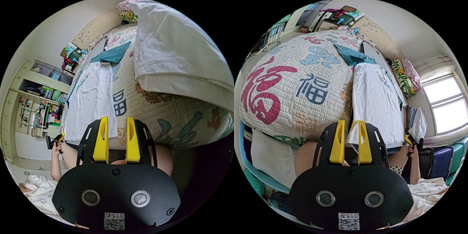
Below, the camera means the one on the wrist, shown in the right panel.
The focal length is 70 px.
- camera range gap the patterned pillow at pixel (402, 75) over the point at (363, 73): 0.765 m
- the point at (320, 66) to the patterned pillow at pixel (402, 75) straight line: 1.759 m
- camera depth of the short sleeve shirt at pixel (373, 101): 0.320 m
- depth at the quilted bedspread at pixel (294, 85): 0.138 m
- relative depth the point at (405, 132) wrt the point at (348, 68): 0.385 m
